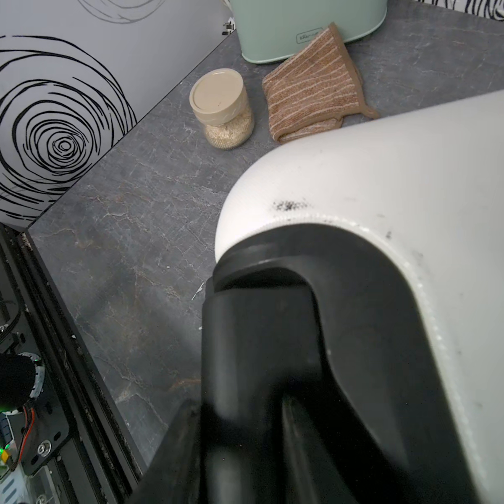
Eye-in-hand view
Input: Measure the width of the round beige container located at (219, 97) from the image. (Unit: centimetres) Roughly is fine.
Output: 7 cm
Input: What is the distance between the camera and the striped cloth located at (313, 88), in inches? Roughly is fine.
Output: 16 in
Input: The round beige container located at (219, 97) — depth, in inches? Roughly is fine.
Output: 15 in
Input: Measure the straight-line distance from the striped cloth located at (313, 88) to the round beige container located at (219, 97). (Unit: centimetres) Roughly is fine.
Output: 14 cm
